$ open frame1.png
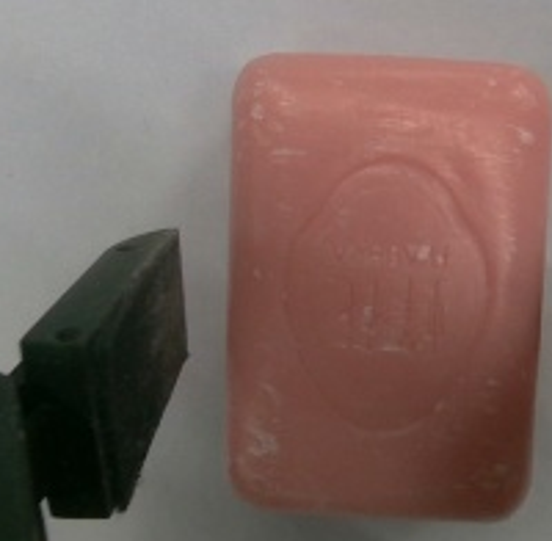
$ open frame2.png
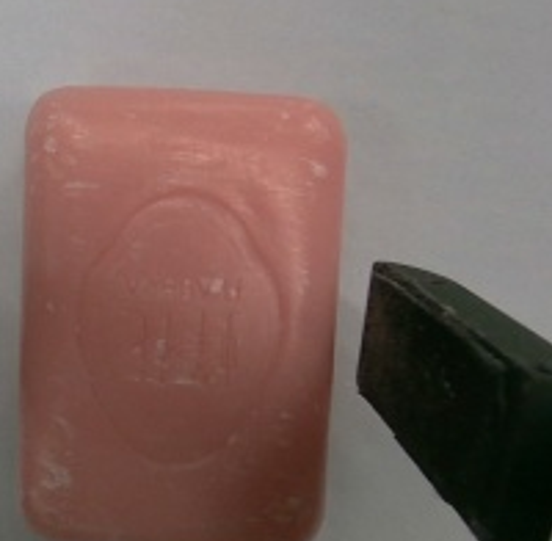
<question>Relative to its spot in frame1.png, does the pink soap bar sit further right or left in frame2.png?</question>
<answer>Left.</answer>
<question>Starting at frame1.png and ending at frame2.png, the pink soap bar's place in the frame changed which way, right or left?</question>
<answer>Left.</answer>
